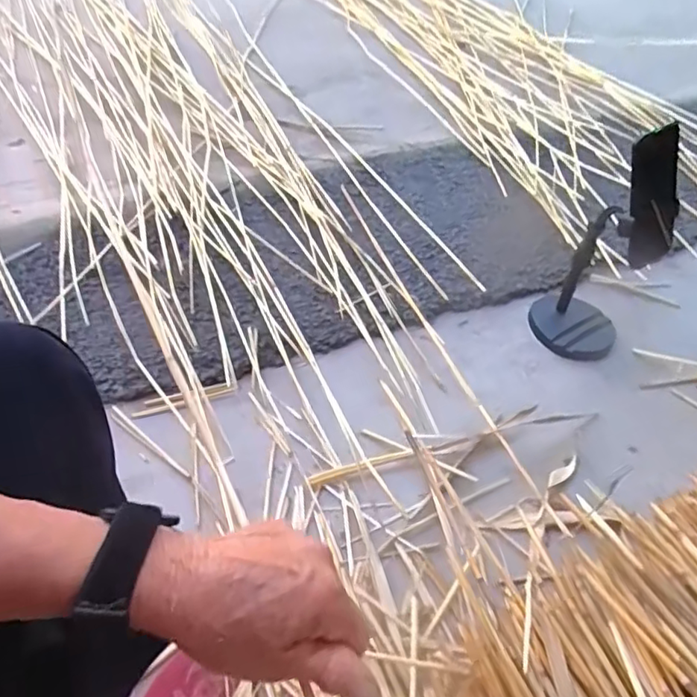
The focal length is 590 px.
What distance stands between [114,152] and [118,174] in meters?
0.078

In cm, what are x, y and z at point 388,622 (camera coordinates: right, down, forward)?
(3.8, 26.6, 57.9)

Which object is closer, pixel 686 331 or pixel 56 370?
pixel 56 370

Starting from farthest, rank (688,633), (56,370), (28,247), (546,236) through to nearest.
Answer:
(546,236) > (28,247) > (688,633) > (56,370)

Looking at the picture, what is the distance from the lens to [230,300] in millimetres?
887

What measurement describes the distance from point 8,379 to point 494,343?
2.261 ft

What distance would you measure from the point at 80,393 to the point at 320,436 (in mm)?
430

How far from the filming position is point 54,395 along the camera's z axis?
1.134ft

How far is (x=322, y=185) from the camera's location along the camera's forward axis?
1107 millimetres

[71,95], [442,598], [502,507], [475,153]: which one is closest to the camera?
[442,598]

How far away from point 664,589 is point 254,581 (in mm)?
390

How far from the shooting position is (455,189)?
1.104 meters

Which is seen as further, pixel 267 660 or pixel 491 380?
pixel 491 380

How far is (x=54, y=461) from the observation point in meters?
0.337

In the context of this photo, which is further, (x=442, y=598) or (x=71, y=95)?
(x=71, y=95)

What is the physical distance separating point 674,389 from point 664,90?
3.801ft

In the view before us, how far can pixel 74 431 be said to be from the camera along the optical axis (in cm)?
34.3

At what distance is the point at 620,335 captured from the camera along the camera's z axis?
90.6cm

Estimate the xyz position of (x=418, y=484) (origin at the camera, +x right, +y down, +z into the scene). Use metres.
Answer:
(0.084, 0.163, 0.711)

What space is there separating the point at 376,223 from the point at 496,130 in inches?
16.95

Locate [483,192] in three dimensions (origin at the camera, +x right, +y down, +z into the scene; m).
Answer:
(0.258, -0.298, 1.113)

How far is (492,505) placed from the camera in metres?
0.698
